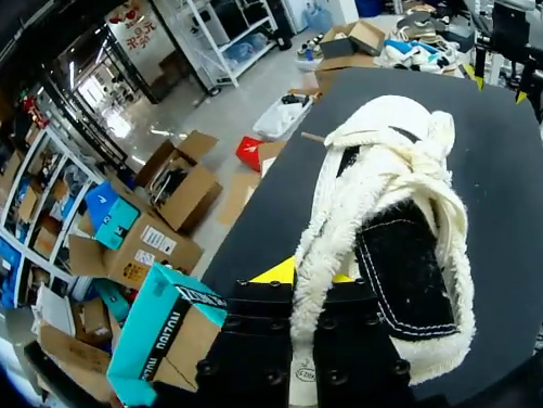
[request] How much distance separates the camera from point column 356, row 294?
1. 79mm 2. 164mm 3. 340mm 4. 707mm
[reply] 1
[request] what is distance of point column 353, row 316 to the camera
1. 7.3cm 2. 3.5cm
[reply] 1
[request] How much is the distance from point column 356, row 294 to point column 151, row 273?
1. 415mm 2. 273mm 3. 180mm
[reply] 1
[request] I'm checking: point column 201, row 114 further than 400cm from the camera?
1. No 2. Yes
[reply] 1
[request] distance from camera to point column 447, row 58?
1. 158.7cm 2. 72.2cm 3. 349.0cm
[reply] 2
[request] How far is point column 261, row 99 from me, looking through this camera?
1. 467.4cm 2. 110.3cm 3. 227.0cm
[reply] 3
